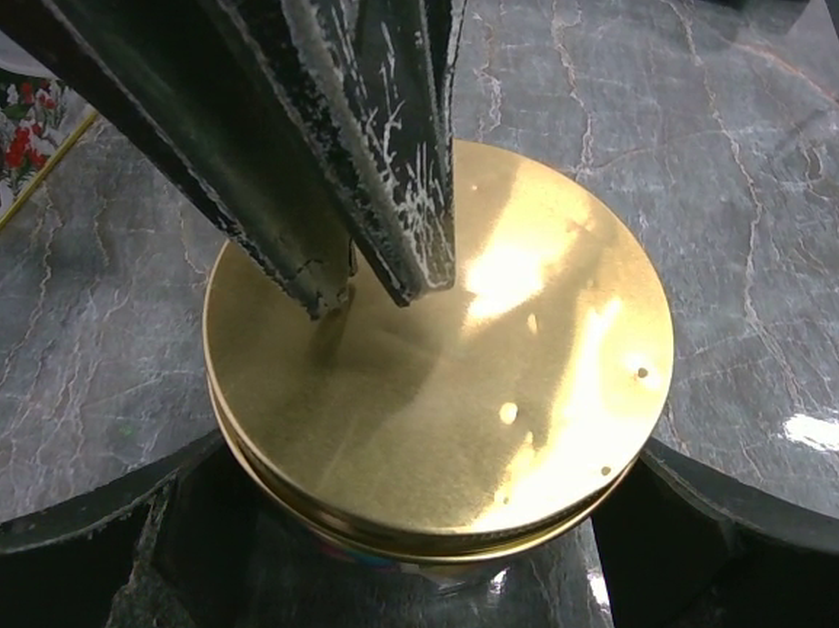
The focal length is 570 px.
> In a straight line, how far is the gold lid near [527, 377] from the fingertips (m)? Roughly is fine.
0.06
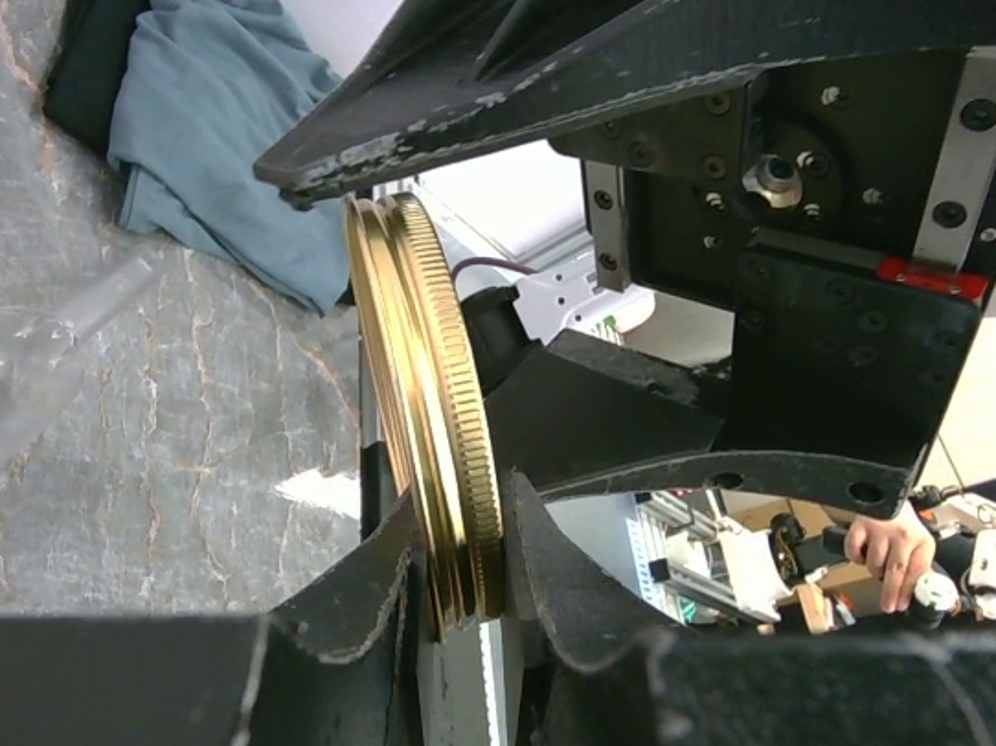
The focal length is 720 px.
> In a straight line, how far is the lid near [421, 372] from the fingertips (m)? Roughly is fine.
0.05
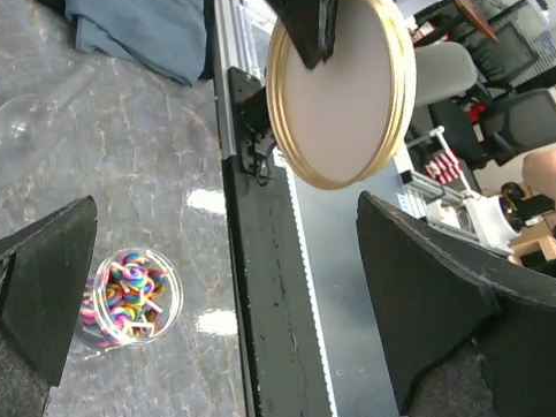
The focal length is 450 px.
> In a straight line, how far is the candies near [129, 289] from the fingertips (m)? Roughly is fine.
0.29
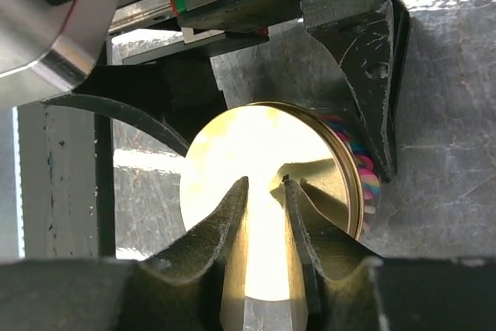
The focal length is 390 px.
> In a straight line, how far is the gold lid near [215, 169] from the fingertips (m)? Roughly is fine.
0.03
